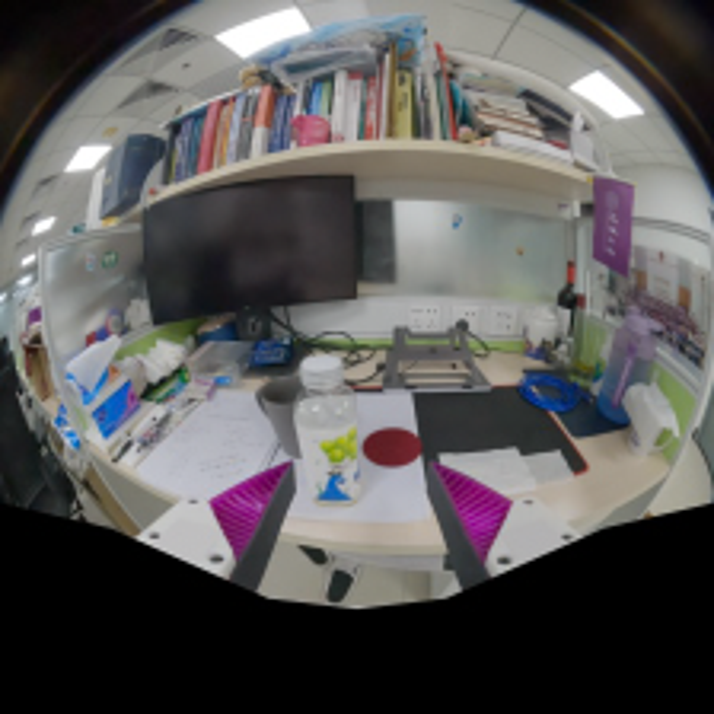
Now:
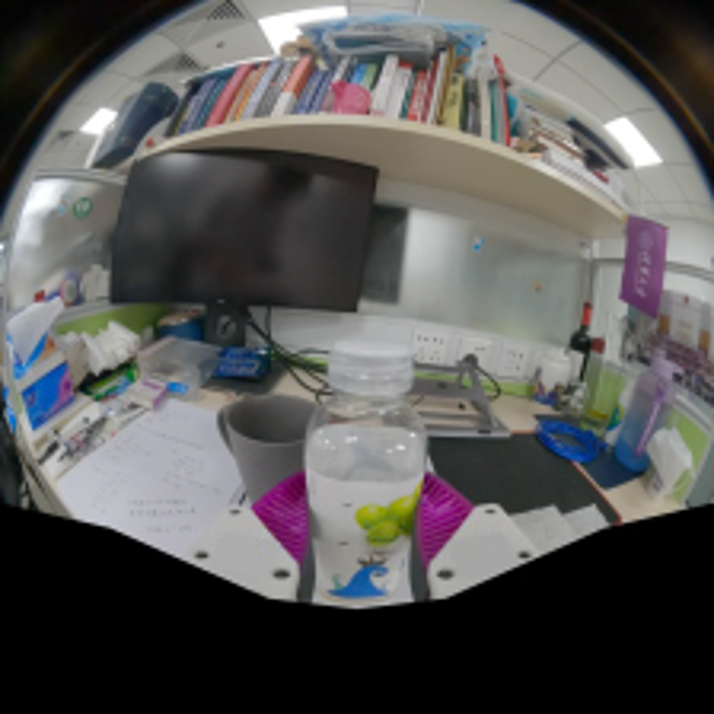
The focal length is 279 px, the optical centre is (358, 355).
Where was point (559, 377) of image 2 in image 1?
[545, 334]
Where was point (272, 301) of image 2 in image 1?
[287, 300]
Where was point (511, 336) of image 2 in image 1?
[500, 299]
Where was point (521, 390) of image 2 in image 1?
[514, 346]
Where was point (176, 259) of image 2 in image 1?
[204, 281]
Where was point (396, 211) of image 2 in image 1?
[381, 204]
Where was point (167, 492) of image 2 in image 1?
[225, 452]
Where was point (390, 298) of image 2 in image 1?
[388, 279]
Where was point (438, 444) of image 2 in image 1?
[425, 399]
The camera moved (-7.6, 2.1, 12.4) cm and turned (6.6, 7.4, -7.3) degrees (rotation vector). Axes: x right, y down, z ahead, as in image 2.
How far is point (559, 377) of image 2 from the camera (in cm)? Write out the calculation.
Match in image 1: (545, 334)
Lens distortion: too large to triangulate
Estimated depth ≈ 52.6 cm
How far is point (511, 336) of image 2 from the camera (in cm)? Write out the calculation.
Match in image 1: (500, 299)
Lens distortion: too large to triangulate
Estimated depth ≈ 63.8 cm
